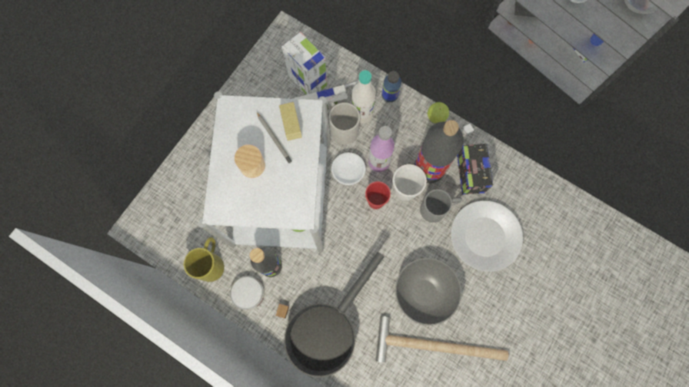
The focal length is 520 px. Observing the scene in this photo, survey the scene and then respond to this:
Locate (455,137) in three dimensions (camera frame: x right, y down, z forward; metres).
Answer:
(0.248, -0.126, 1.160)

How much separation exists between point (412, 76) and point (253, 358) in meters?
1.451

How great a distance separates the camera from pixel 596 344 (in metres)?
1.319

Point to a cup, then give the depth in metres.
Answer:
(377, 195), 1.411 metres

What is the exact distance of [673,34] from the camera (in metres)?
2.377

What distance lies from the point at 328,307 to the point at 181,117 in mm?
1326

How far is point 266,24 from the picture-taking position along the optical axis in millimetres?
2397

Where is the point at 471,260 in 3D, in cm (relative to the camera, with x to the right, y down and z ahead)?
(33.3, 17.6, 135.6)

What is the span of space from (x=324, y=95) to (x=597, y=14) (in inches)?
46.79

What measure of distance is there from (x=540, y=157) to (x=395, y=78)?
1125mm

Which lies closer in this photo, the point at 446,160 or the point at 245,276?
the point at 446,160

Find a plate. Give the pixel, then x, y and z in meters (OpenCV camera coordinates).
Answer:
[487,236], at (0.380, 0.114, 1.383)

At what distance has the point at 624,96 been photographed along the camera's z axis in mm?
2304

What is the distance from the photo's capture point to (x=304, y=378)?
1.673 m

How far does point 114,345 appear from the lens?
205.1cm

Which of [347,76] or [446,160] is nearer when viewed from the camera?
[446,160]

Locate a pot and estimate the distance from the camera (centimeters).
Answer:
(324,332), 132.4 centimeters

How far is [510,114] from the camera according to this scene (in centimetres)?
228.4

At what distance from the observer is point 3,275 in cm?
212.0

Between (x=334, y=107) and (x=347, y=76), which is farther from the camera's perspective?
(x=347, y=76)

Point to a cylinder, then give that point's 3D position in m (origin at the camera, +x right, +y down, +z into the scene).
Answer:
(249, 161), at (-0.194, -0.065, 1.061)
